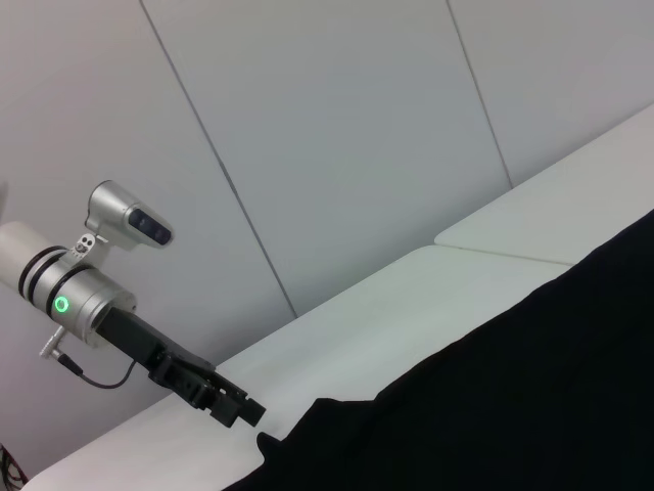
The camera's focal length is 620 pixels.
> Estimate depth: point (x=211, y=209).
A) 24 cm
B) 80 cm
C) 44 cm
B
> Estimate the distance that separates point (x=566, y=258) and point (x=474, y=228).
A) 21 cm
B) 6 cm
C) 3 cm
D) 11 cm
A
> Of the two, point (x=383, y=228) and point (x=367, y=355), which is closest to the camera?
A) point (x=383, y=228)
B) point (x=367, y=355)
B
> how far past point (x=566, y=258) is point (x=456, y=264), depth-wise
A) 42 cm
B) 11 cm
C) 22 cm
B
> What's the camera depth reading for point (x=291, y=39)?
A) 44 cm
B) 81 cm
B
